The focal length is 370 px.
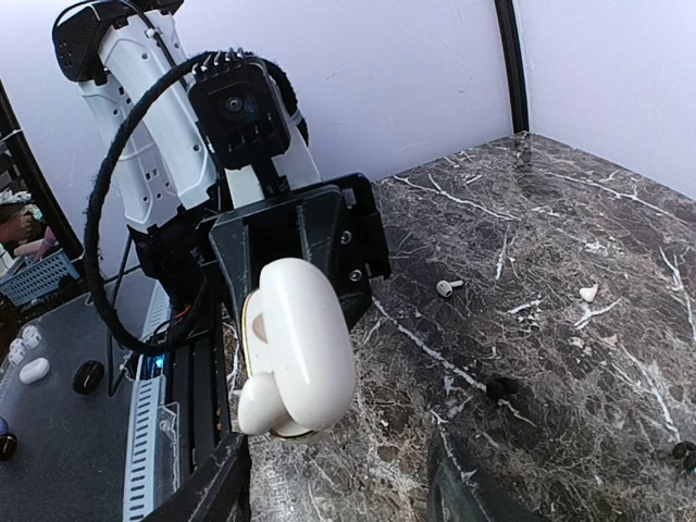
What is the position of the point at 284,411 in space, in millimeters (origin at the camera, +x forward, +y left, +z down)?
(93, 14, 40)

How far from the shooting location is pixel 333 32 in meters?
0.59

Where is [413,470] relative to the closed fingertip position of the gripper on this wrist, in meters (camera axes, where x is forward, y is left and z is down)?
(0.157, -0.058, 0.107)

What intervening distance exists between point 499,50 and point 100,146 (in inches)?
33.51

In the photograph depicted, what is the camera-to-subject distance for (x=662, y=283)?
0.995 feet

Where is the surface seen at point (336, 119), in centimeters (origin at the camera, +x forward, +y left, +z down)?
(67.2, 0.2, -27.0)

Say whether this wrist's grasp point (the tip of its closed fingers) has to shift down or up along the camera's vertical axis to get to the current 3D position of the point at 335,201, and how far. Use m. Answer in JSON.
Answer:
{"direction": "up", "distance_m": 0.080}

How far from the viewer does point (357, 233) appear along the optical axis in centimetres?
19.7

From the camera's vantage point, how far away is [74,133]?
0.53 metres

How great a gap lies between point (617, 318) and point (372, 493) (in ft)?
0.93

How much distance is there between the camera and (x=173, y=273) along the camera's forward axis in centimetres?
46.6

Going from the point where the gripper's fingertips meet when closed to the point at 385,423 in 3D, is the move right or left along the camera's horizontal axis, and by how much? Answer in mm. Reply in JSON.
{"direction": "right", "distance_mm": 40}

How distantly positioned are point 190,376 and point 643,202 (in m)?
0.66

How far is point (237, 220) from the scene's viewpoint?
0.581ft

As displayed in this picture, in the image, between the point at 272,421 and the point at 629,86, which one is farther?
the point at 629,86

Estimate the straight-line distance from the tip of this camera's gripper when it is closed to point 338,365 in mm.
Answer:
26

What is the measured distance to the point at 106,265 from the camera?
667 mm

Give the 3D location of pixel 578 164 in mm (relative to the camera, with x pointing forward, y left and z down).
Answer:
(559, -431, -174)

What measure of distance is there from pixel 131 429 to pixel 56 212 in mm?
475

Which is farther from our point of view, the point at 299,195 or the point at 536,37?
the point at 536,37

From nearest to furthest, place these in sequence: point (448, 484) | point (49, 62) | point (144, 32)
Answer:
point (448, 484)
point (144, 32)
point (49, 62)

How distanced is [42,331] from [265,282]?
0.75 m

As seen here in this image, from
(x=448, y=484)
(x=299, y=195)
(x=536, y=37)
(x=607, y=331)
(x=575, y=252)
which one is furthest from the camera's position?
(x=536, y=37)

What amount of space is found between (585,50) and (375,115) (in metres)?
0.44

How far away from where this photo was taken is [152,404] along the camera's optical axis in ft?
1.21

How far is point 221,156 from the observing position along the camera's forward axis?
16.3cm
